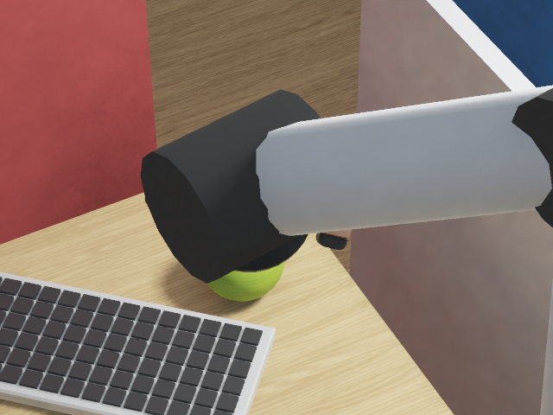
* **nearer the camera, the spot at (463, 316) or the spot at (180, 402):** the spot at (180, 402)
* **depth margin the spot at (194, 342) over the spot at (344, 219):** 0.7 m
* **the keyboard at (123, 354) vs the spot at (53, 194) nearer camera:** the keyboard at (123, 354)
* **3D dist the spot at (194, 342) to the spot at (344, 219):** 0.7 m
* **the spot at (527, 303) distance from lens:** 1.5 m
